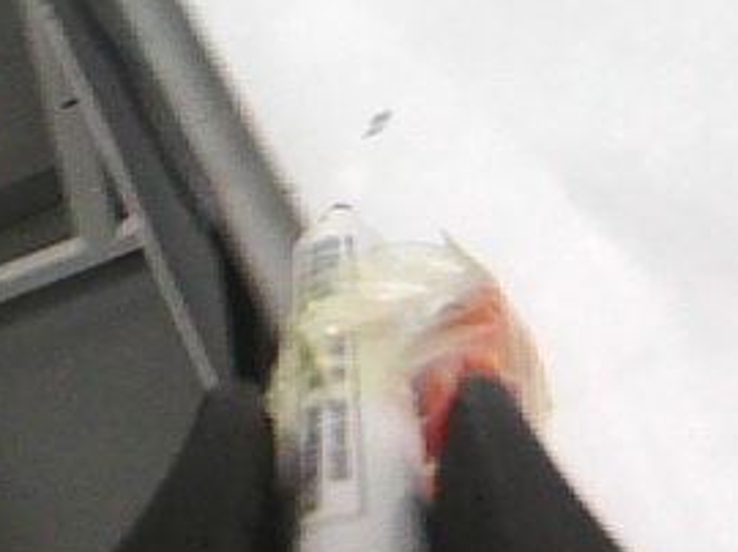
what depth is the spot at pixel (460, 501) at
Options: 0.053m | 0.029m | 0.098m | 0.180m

0.098m

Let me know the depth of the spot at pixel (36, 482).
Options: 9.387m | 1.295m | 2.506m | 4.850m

1.295m

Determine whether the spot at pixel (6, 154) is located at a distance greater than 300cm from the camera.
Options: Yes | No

No

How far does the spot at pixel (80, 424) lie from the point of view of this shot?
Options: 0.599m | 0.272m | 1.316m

1.316m

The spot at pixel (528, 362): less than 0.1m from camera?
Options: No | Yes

No

